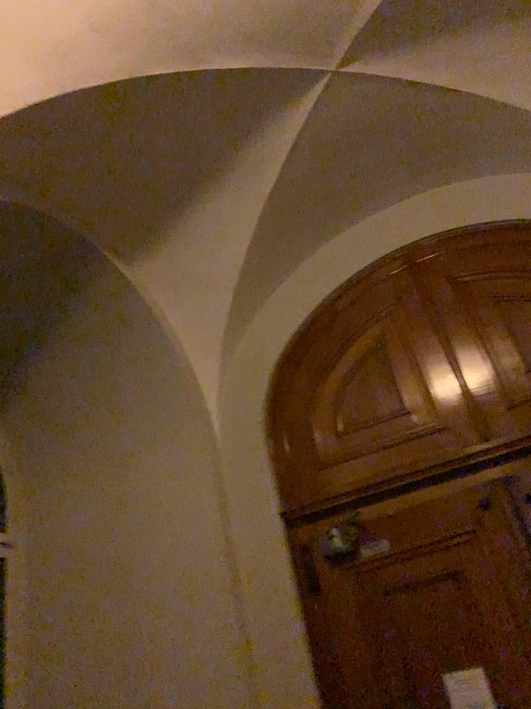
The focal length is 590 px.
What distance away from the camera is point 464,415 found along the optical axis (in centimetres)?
356

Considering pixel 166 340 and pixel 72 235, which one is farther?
pixel 166 340

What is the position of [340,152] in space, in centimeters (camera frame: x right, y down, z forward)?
(48, -123, 373)

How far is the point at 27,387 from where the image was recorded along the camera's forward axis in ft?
13.6

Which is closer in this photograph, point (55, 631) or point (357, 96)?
point (357, 96)

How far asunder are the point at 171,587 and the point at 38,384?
1661mm

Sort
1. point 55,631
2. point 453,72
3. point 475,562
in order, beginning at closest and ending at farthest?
point 475,562, point 453,72, point 55,631

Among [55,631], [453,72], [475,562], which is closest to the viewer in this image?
[475,562]

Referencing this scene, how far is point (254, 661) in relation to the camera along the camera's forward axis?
3.37 meters

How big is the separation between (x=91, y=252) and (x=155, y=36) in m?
1.39

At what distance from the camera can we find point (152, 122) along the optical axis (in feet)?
10.3

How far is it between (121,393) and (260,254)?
1.37 metres

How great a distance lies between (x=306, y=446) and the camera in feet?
12.8

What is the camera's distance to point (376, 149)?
376 centimetres

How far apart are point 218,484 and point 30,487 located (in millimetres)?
1372

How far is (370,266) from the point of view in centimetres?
420

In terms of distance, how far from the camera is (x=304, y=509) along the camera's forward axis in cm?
373

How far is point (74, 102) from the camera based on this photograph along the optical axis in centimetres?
279

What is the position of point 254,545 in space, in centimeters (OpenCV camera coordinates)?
(-6, 126, 373)

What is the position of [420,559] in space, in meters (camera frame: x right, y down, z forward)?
(0.86, 1.16, 3.23)

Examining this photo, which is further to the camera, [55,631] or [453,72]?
[55,631]

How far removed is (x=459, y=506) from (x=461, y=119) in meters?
2.28

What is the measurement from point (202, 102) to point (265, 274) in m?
1.46
